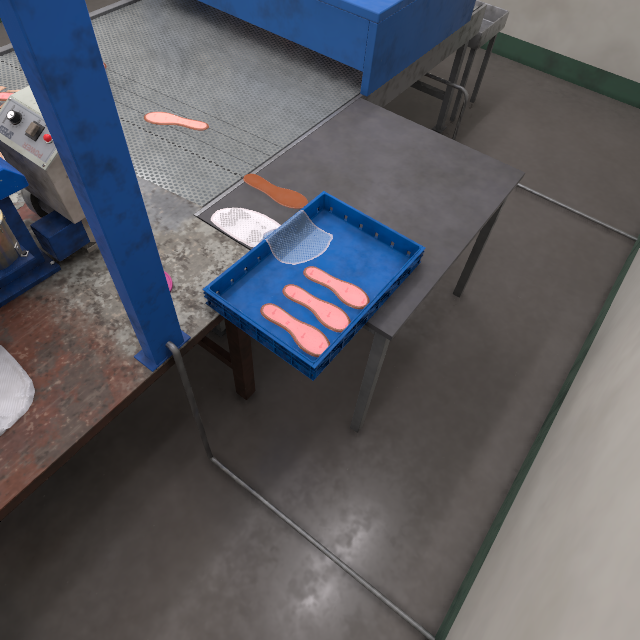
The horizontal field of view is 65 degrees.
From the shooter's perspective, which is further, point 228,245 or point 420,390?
point 420,390

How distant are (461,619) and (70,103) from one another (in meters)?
1.605

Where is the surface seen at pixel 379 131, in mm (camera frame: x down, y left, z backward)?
(-759, -239, -2000)

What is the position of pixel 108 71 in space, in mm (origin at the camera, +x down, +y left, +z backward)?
(-1079, 918, -2157)

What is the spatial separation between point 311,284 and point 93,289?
2.096 ft

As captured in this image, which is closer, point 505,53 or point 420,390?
point 420,390

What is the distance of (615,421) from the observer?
122.3cm

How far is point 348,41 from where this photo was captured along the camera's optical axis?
6.640ft

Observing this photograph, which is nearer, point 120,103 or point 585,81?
point 120,103

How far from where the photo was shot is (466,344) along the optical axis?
2.321 m

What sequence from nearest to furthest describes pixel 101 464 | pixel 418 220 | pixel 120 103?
pixel 418 220 < pixel 101 464 < pixel 120 103

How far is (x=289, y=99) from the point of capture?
2119 mm

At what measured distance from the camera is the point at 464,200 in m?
1.783

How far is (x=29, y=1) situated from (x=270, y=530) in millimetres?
1656

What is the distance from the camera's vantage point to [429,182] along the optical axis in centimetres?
183.0

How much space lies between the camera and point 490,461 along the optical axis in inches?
78.51

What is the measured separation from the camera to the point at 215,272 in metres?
1.519

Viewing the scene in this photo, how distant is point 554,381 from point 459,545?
0.883m

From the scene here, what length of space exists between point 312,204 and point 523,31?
10.602 feet

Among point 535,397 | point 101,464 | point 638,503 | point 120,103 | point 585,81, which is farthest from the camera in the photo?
point 585,81

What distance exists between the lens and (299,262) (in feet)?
5.092

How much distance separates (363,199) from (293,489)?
1.104 metres

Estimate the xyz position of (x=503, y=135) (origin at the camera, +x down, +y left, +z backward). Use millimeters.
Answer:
(-1240, -1233, -3339)
